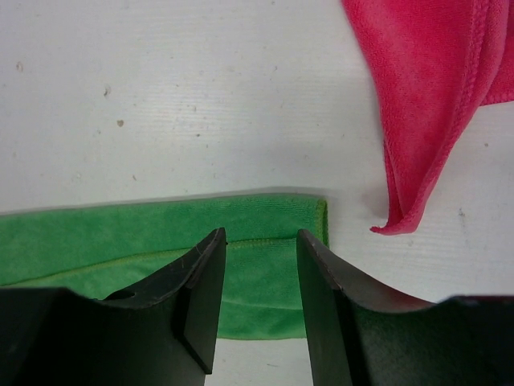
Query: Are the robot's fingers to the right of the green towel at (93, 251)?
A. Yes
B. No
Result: A
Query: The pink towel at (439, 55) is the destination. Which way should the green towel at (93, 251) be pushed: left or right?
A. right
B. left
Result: A
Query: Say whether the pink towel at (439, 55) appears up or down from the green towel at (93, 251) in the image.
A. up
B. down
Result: A
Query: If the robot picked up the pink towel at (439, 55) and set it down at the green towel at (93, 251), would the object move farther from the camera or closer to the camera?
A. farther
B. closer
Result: A
